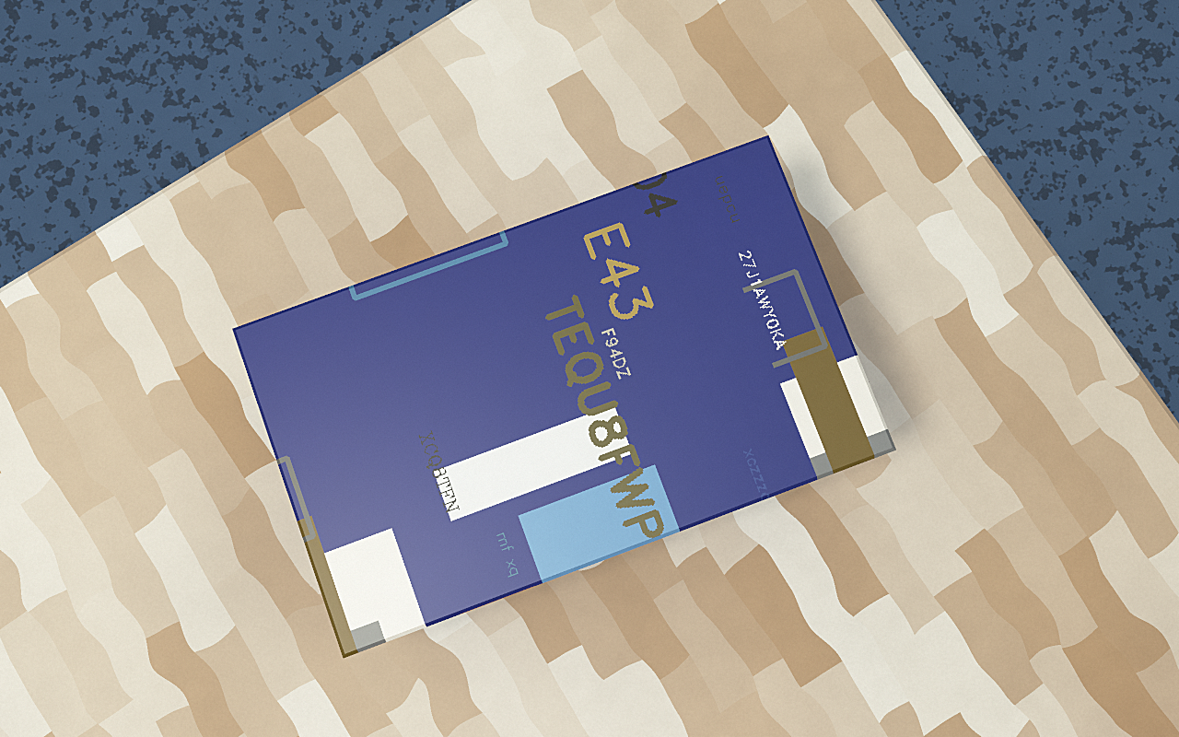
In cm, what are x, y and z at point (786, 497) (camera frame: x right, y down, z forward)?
(5.2, 3.4, 32.6)

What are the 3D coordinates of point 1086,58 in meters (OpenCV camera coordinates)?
(0.495, -0.309, 1.220)

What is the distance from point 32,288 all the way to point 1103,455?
0.293 meters

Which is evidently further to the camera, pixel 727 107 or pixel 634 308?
pixel 727 107

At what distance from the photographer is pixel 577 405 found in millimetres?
266

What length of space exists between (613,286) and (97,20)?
44.29 inches

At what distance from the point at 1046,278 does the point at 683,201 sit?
121mm

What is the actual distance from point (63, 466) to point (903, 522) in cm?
22.4

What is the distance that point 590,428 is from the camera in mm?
266

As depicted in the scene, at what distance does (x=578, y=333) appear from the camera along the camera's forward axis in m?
0.269

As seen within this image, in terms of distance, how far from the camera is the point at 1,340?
1.088 feet

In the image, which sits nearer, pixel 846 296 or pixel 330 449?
pixel 330 449

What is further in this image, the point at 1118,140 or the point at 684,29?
the point at 1118,140

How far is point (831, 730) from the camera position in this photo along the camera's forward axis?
318 millimetres

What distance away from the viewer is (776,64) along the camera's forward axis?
0.343 m

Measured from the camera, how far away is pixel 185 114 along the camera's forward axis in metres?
1.210

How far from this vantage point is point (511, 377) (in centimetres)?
26.7

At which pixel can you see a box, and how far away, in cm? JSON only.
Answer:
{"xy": [559, 394], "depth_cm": 26.7}
